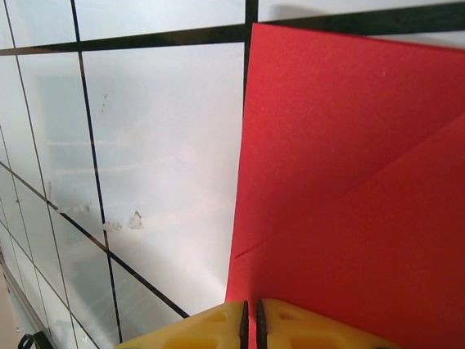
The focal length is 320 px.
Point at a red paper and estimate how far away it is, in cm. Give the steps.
Position in the image: (372, 218)
Edge pixels: (366, 329), (394, 43)
Size in the image = √((394 - 366)² + (329 - 43)²) = 287 px
Real size ≈ 5.7 cm
Depth = focal length · real size / size in the image = 320 · 5.7 / 287 = 6.4 cm
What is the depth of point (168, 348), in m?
0.067
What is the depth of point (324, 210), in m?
0.070
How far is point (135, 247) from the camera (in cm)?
14.7
